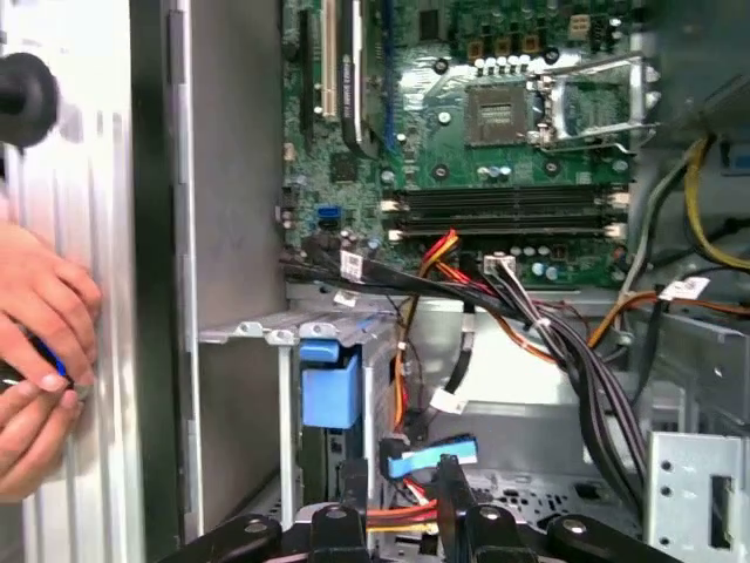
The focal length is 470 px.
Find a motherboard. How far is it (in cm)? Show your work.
Pixel: (475, 117)
Opposite edges: (285, 144), (629, 144)
Size in pixels = 629 - 285 = 344 px
True size ≈ 23.7 cm
Distance from the camera = focal length · true size / size in pixels = 470 · 23.7 / 344 = 32.4 cm
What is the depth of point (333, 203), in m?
0.348
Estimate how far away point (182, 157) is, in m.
0.208
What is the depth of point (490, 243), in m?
0.316
